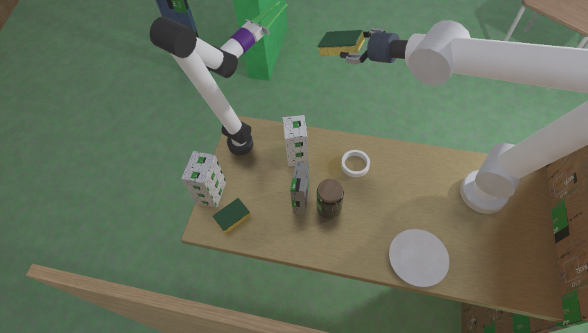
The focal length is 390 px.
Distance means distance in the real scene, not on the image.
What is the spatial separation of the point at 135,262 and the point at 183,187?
18.89 inches

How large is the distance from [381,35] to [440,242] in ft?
2.019

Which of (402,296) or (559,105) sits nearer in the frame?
(402,296)

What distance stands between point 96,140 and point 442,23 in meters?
2.232

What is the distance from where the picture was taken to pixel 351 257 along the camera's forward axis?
1.155m

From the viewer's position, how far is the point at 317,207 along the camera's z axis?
3.945 feet

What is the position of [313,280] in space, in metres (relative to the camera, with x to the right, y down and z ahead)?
(0.096, 0.576, 1.962)

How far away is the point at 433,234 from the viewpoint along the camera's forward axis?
117.8 centimetres

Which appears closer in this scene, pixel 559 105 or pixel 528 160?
pixel 528 160

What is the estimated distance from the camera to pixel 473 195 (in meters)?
1.199

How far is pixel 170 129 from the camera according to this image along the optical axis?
2487 mm

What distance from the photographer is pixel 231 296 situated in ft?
6.366

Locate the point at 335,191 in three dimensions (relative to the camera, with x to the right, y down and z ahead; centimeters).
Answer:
(11.9, 7.3, 112.3)

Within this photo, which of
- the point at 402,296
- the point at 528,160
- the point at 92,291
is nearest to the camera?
the point at 92,291

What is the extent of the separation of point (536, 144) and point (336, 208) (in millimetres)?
537

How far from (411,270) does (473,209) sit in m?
0.289

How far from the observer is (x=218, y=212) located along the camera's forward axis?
121.5 centimetres

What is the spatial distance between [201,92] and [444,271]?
0.836 metres

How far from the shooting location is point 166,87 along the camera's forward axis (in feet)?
8.768

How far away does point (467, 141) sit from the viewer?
2.339 metres

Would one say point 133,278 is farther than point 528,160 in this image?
Yes

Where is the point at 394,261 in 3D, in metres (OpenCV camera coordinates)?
(0.290, 0.276, 1.125)

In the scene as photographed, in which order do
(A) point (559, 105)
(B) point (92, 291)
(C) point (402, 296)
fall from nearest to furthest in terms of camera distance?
(B) point (92, 291) < (C) point (402, 296) < (A) point (559, 105)
